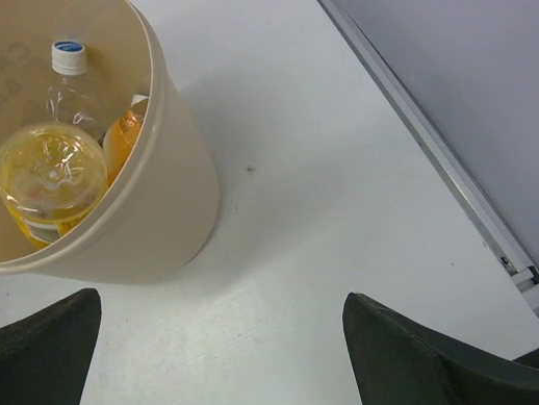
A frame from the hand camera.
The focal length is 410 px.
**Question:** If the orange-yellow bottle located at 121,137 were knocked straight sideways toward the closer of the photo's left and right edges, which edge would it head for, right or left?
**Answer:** left

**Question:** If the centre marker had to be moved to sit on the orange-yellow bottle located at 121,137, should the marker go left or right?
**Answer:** left

